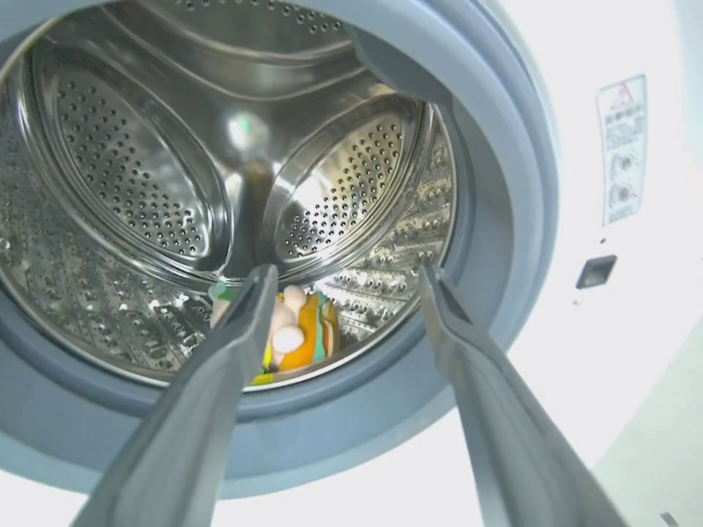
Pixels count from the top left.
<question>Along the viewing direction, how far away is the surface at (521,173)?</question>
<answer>169 millimetres</answer>
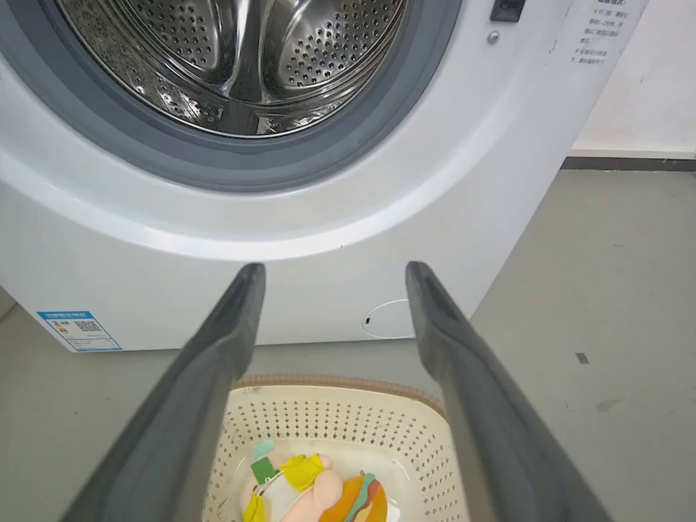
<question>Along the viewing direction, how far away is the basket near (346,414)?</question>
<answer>432 millimetres</answer>
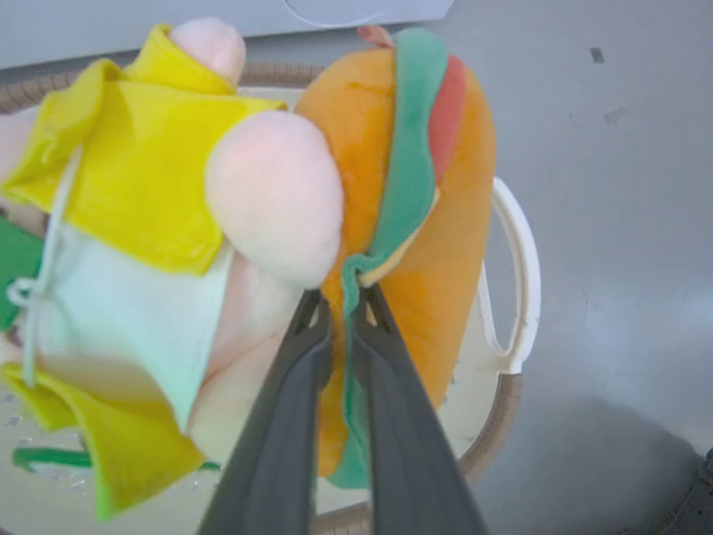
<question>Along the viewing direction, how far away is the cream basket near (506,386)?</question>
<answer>212 millimetres</answer>
